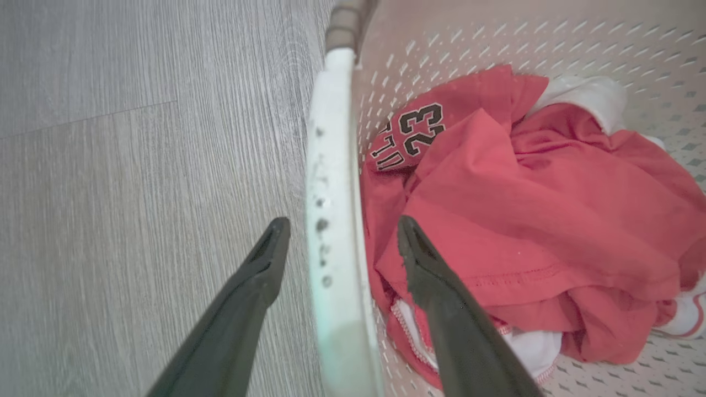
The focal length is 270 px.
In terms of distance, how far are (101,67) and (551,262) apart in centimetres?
38.7

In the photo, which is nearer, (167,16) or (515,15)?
(515,15)

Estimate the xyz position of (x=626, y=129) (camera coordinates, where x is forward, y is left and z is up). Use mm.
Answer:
(190, -205, 43)

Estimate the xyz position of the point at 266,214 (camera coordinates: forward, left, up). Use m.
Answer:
(0.222, 0.070, -0.022)

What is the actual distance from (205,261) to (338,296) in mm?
184

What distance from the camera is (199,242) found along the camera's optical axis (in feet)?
0.70

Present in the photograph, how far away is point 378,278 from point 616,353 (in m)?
0.15

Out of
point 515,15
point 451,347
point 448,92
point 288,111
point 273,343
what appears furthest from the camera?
point 288,111

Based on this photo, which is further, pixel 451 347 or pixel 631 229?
pixel 631 229

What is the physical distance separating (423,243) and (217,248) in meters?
0.18

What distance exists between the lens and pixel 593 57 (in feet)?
0.58

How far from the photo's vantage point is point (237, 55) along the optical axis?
24.3cm

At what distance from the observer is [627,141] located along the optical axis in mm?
189

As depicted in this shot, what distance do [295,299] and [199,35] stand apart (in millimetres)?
251

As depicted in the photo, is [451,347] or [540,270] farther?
[540,270]

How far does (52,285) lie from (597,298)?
397 millimetres

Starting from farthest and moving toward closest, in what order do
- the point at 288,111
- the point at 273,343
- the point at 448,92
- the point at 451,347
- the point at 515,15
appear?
the point at 288,111, the point at 273,343, the point at 448,92, the point at 515,15, the point at 451,347

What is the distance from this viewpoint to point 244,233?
0.716ft

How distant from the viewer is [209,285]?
0.21m

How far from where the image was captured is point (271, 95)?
0.24 metres

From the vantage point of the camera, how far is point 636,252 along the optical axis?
5.53 inches

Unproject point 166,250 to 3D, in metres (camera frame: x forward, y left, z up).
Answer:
(0.212, 0.148, -0.051)

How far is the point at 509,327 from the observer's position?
0.17m
